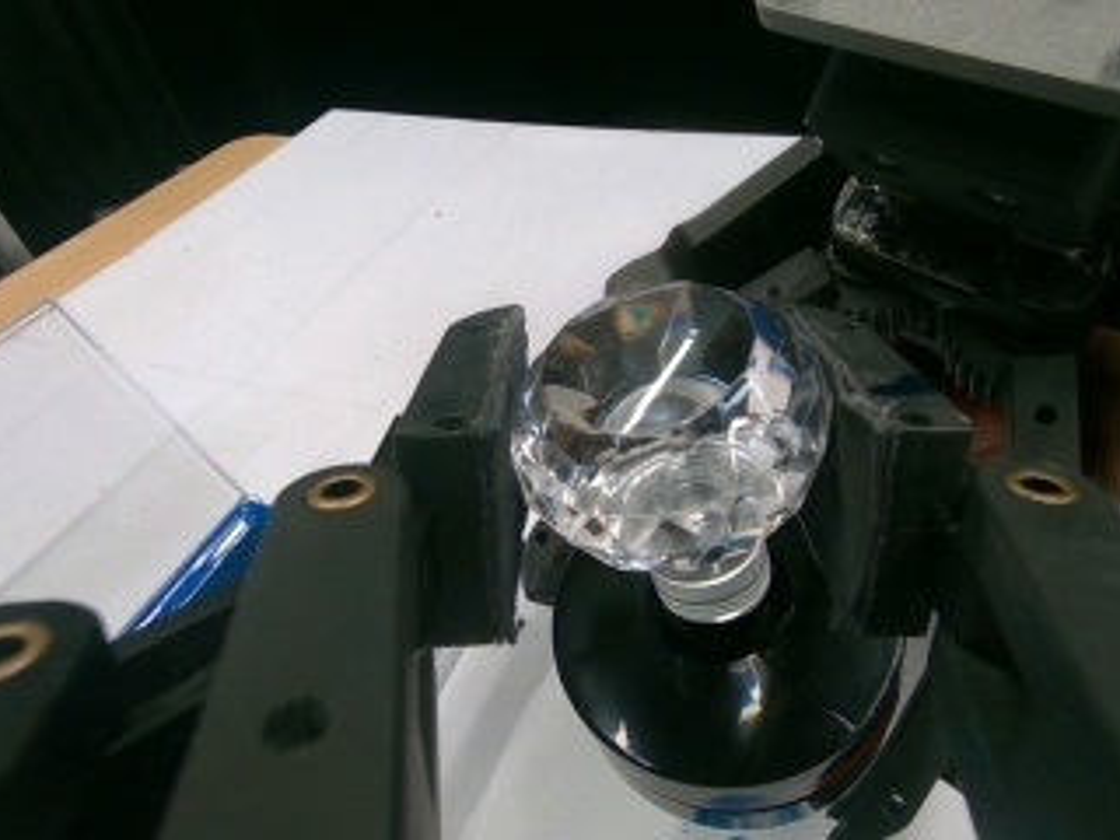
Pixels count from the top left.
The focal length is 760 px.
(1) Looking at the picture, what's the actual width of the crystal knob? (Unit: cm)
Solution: ~3.4 centimeters
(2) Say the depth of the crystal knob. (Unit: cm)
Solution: ~8.1 centimeters
